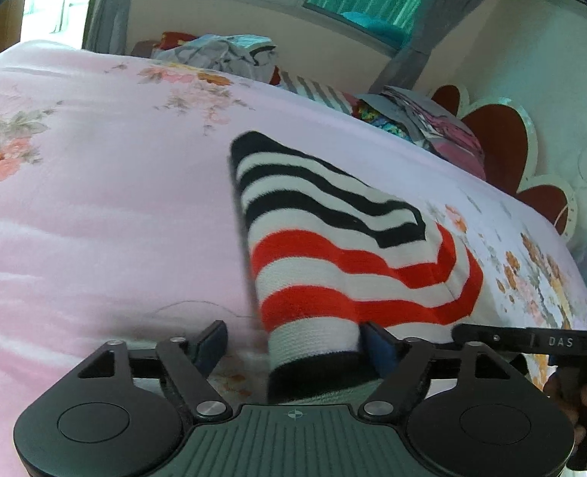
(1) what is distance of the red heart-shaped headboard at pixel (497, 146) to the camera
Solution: 1267 millimetres.
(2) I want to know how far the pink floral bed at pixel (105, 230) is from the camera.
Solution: 159 millimetres.
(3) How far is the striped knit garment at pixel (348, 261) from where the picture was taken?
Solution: 172 millimetres.
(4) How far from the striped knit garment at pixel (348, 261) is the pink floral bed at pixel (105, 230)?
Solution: 160 millimetres.
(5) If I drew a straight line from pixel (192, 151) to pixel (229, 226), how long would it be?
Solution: 93 millimetres.
